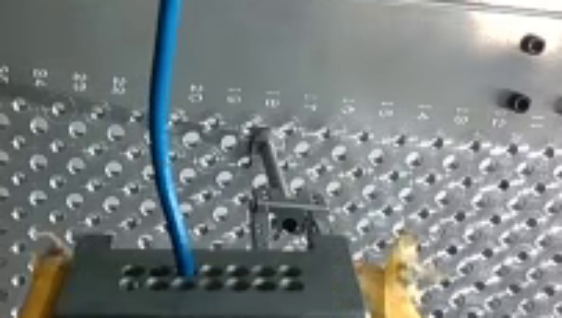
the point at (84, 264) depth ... 4.9 in
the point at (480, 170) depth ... 18.2 in
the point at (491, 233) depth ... 18.7 in
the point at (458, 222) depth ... 18.5 in
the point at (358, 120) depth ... 17.6 in
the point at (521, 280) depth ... 19.1 in
